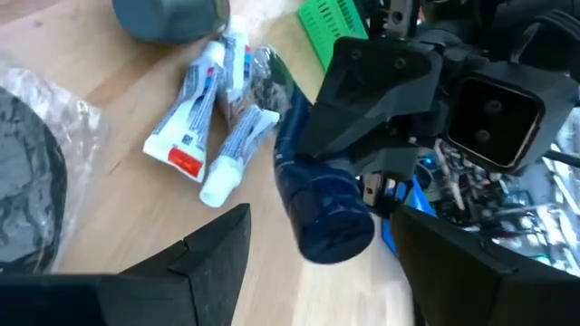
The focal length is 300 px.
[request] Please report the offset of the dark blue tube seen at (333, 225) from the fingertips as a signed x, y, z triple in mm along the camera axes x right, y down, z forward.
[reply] (3, 1, -11)
